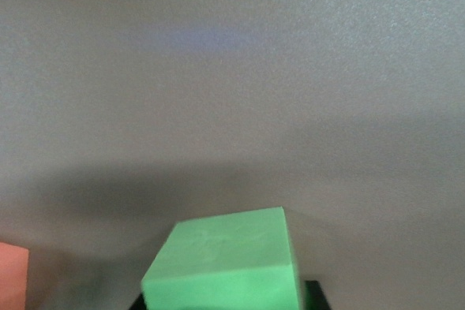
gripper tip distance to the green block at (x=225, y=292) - 55 millimeters
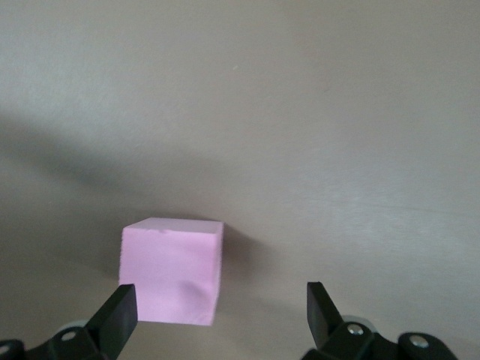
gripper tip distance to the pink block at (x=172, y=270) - 40 millimeters
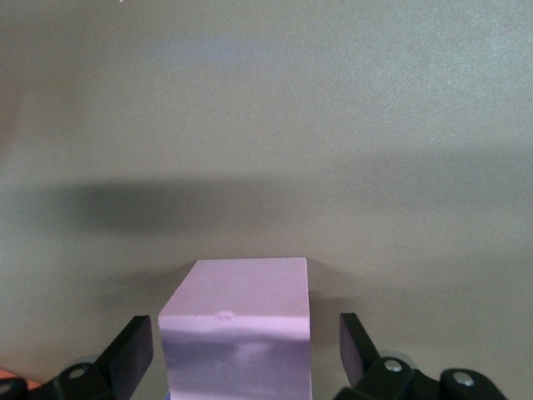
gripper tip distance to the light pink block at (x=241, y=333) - 46 millimeters
